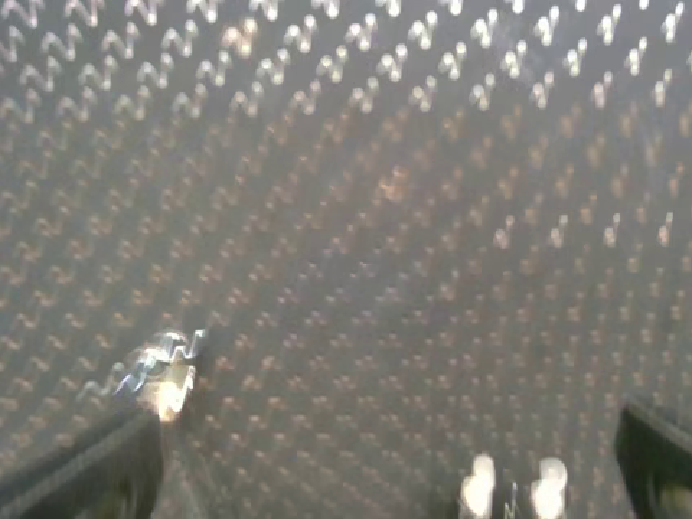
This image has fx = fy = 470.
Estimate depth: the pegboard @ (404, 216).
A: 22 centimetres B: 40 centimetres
A
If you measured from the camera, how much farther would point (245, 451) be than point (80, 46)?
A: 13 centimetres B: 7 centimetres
B
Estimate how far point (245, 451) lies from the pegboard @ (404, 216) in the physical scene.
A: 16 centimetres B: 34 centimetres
A
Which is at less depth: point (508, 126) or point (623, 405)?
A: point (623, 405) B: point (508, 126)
B
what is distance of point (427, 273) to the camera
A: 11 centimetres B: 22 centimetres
B
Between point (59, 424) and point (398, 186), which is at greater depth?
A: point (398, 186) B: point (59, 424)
B
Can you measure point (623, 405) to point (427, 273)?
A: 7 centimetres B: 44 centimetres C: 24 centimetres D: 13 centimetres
D
